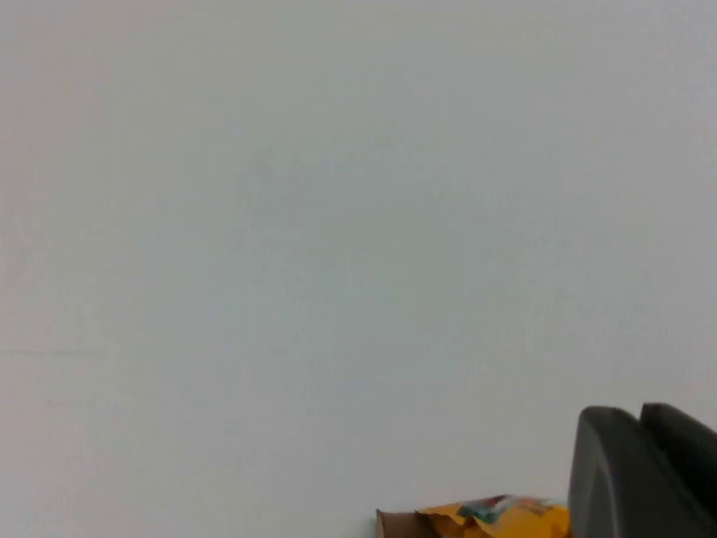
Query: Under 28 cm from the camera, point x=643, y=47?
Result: No
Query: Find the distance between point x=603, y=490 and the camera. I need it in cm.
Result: 9.8 cm
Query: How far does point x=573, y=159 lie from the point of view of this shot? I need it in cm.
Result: 57.9 cm
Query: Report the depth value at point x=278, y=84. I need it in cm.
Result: 56.5 cm
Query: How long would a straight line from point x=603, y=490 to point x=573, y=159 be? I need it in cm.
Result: 51.5 cm
